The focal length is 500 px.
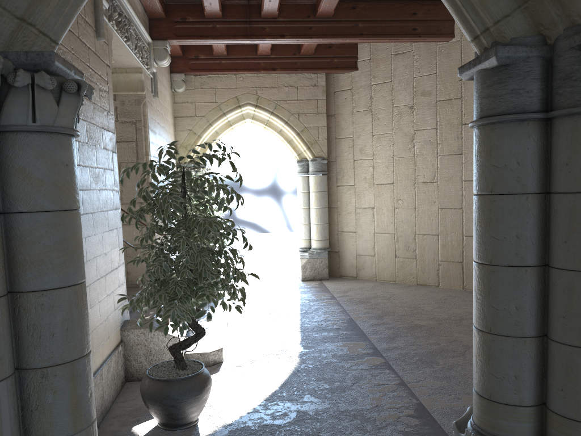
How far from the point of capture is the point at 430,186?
647cm

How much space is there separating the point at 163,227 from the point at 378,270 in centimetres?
469

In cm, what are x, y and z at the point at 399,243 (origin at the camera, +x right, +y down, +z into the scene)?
(148, 2, 683)

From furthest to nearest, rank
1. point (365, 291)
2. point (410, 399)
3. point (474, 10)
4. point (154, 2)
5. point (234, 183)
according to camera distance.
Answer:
point (234, 183), point (365, 291), point (154, 2), point (410, 399), point (474, 10)

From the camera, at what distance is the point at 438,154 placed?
6.36 meters

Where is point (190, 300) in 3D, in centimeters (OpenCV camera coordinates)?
(-59, 35, 296)

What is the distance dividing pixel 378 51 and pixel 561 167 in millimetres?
5733

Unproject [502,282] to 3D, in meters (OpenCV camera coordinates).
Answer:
(0.69, 0.13, 1.64)

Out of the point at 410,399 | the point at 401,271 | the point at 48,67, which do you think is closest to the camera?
the point at 48,67

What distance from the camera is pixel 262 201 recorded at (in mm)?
9019

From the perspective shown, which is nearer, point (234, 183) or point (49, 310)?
point (49, 310)

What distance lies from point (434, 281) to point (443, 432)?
13.2 feet

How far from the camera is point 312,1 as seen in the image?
17.6 ft

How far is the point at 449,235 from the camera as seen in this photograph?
638cm

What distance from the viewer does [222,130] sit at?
282 inches

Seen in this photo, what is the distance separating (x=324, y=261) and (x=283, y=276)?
82 cm

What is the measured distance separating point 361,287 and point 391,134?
2092 mm

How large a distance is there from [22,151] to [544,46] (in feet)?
5.17

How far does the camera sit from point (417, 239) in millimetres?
6658

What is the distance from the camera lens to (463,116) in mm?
6114

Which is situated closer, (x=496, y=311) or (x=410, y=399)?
(x=496, y=311)

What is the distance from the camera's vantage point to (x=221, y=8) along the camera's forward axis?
5.15 meters

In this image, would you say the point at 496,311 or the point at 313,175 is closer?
the point at 496,311
